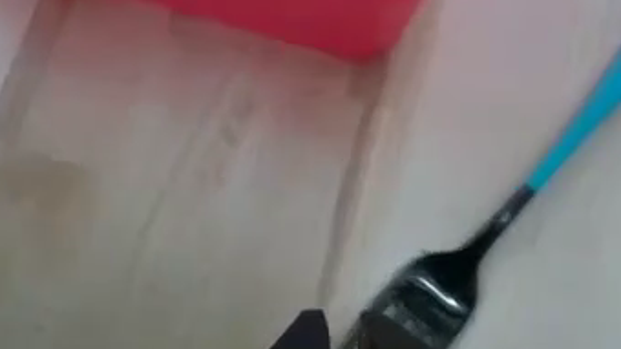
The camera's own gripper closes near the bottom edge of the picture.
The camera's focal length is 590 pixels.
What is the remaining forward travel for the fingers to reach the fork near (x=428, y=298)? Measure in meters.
0.064 m
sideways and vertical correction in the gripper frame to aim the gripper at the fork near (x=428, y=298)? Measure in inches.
1.2 in to the right, 0.9 in down
